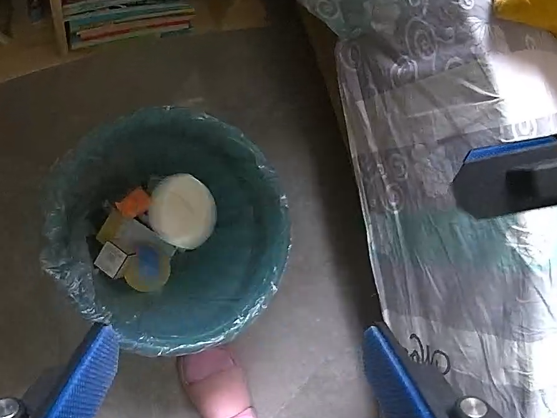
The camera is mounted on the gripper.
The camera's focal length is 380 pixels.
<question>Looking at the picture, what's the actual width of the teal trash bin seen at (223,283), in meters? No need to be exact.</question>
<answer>~0.23m.</answer>
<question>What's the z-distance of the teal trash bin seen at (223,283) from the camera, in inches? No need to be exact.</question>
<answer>~19in.</answer>
